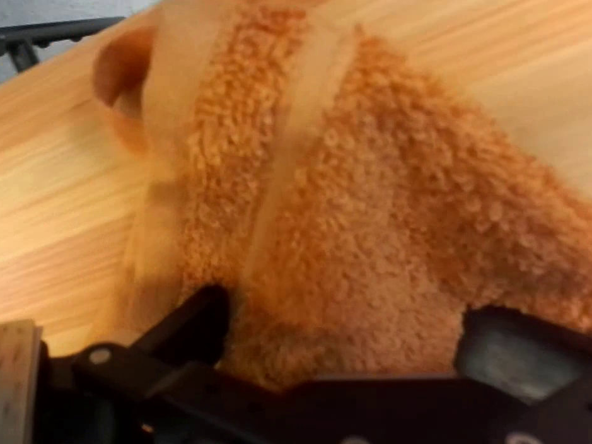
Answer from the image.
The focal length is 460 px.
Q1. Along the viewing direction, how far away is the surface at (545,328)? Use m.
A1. approximately 0.110 meters

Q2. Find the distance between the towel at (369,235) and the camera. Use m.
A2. approximately 0.116 meters

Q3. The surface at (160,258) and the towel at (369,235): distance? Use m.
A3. approximately 0.056 meters

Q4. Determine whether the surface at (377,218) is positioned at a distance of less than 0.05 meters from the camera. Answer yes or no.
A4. no

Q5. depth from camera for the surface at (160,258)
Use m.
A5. approximately 0.124 meters

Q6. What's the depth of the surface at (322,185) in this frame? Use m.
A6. approximately 0.112 meters

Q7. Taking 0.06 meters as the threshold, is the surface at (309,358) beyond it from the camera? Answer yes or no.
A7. yes

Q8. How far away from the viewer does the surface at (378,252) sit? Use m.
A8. approximately 0.117 meters

